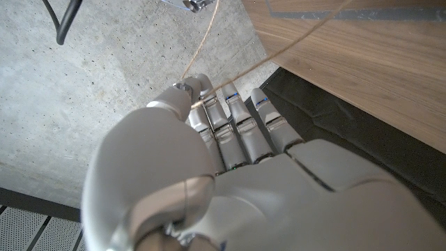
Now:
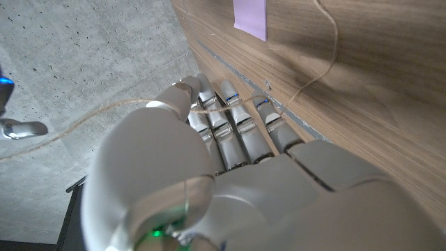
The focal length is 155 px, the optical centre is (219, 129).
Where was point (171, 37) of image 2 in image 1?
[238, 26]
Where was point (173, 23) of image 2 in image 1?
[238, 11]
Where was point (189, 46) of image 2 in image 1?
[256, 31]
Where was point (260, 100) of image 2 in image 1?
moved
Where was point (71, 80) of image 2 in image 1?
[161, 89]
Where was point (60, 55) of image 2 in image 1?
[153, 68]
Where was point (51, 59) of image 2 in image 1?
[147, 73]
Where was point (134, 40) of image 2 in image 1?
[205, 40]
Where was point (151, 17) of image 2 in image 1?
[219, 12]
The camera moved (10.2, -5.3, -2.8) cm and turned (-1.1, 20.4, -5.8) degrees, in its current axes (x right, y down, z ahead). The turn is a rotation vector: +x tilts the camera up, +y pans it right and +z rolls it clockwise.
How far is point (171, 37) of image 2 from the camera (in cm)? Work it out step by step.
Match in image 1: (238, 26)
Lens distortion: small, but non-square pixels can throw off triangulation
Depth by eye ~ 74.2 cm
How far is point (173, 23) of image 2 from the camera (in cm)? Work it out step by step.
Match in image 1: (238, 11)
Lens distortion: small, but non-square pixels can throw off triangulation
Depth by eye ~ 71.4 cm
